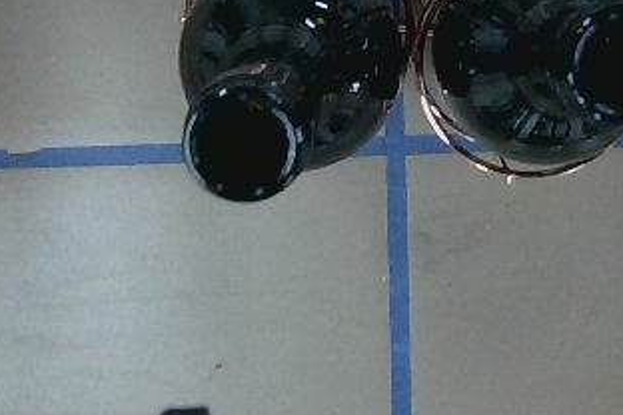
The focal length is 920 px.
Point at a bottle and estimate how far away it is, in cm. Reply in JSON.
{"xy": [290, 110], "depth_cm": 19.2}
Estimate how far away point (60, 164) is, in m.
0.450
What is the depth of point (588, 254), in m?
0.460
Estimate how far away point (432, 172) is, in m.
0.454
